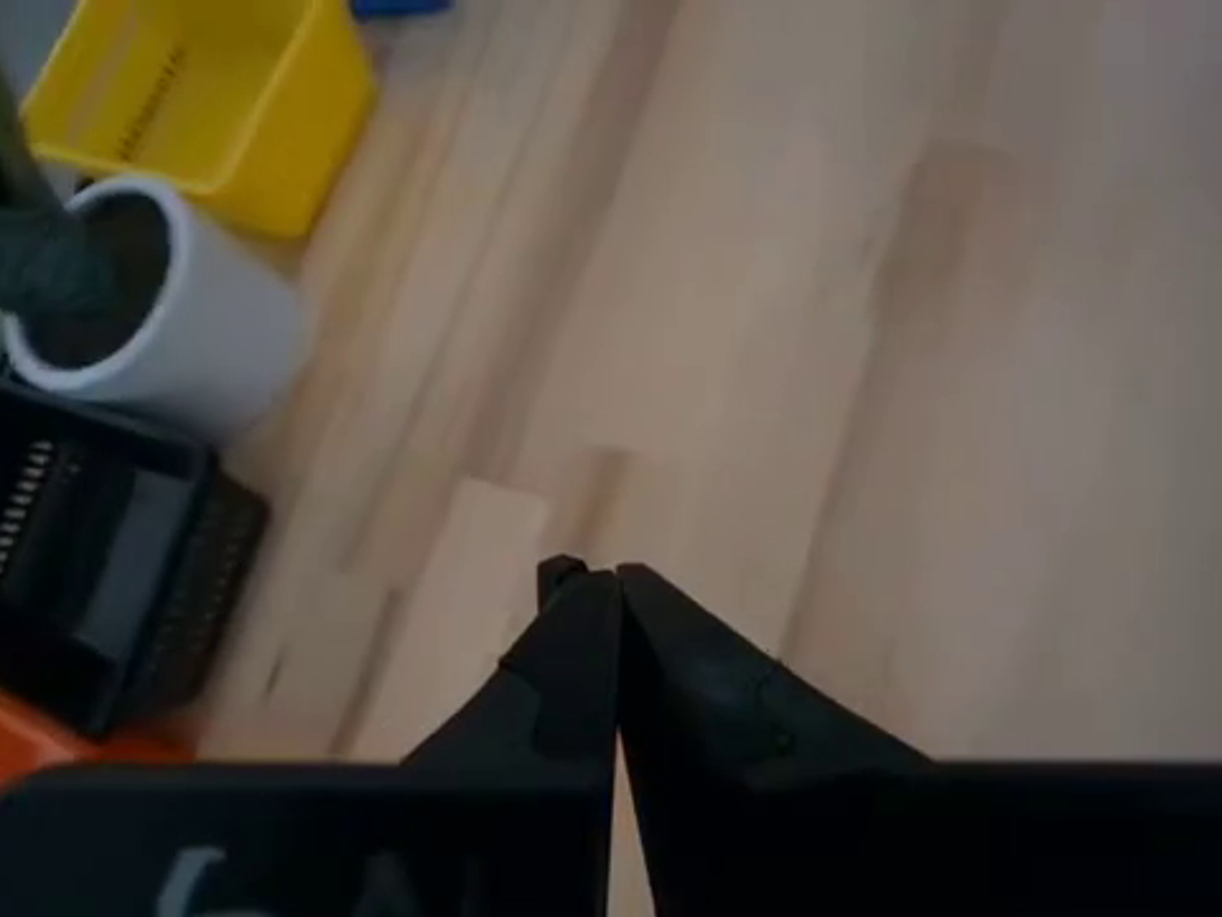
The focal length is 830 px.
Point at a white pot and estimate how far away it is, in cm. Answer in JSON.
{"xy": [212, 357], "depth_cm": 32.9}
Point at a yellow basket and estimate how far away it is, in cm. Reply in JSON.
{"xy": [204, 92], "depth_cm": 43.4}
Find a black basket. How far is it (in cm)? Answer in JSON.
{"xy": [64, 561], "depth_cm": 38.0}
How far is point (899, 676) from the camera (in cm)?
25.8
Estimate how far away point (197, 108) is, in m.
0.433
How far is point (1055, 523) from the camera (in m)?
0.255
